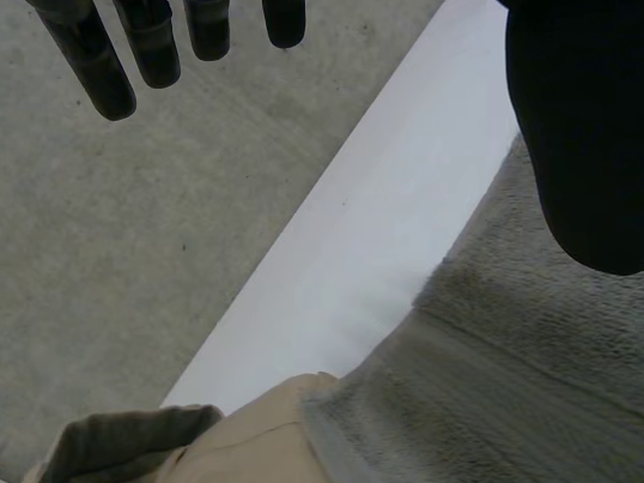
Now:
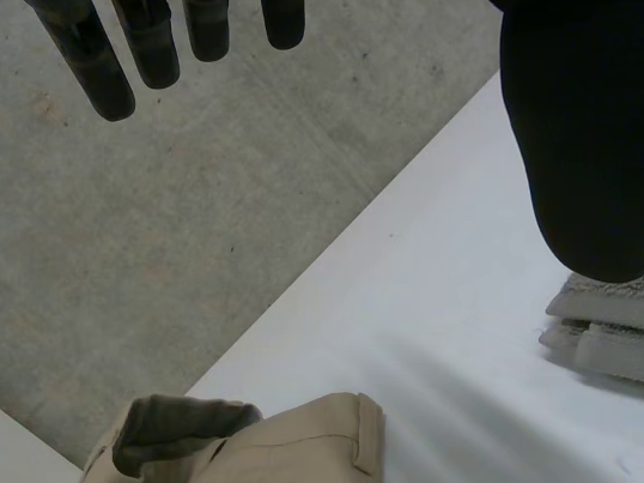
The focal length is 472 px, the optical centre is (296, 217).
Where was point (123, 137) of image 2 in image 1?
[45, 146]
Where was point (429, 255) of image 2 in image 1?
[381, 215]
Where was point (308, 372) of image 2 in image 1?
[274, 359]
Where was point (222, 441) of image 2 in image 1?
[182, 450]
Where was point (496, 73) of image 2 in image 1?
[429, 24]
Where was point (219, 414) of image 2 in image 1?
[175, 421]
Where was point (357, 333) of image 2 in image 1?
[318, 310]
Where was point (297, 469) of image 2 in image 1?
[258, 467]
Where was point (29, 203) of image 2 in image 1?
out of view
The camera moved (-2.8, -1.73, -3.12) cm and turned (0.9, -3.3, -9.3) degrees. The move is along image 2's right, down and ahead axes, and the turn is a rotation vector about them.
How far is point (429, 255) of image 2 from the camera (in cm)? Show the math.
In image 1: (381, 215)
Lens distortion: small
With the camera's turn undone = (381, 215) rotated by (-0.9, 3.3, 9.3) degrees = (408, 239)
Shift in x = 408 − 429 = -21 px
Pixels from centre = 408 − 296 = 112 px
Depth = (focal length × move right − pixels from centre × move ahead) / shift = (472 × (-2.8) − 112 × (-3.12)) / (-21) = (-1321.6 − (-349.44)) / (-21) = -972.16 / (-21) = 46.3 cm
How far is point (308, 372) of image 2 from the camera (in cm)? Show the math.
In image 1: (274, 359)
Lens distortion: small
With the camera's turn undone = (274, 359) rotated by (-0.9, 3.3, 9.3) degrees = (278, 363)
Shift in x = 278 − 308 = -30 px
Pixels from centre = 278 − 296 = -18 px
Depth = (focal length × move right − pixels from centre × move ahead) / shift = (472 × (-2.8) − (-18) × (-3.12)) / (-30) = (-1321.6 − 56.16) / (-30) = -1377.76 / (-30) = 45.9 cm
